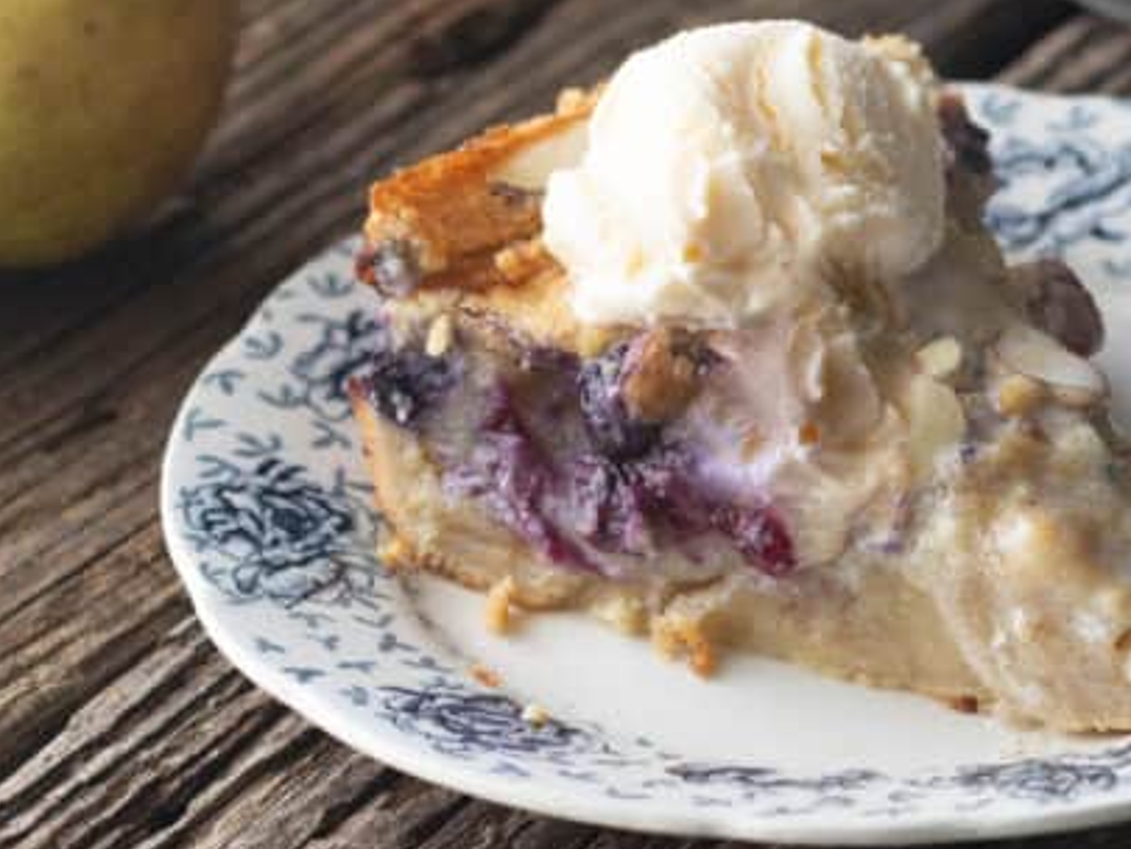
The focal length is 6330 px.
(1) How long is the scoop of vanilla ice cream near 749,174, measured along its longest visible side? Roughly is fine.
Solution: Taking its longest dimension, the scoop of vanilla ice cream near 749,174 measures about 2 in.
(2) the depth at the slice of pie near 774,392? Roughly is fine.
Solution: Measured from the camera, the slice of pie near 774,392 is 31 in away.
(3) If you stretched a string from the slice of pie near 774,392 straight to the scoop of vanilla ice cream near 749,174, how long would it be? Roughly is fine.
Solution: Going straight from the slice of pie near 774,392 to the scoop of vanilla ice cream near 749,174 covers 1 in.
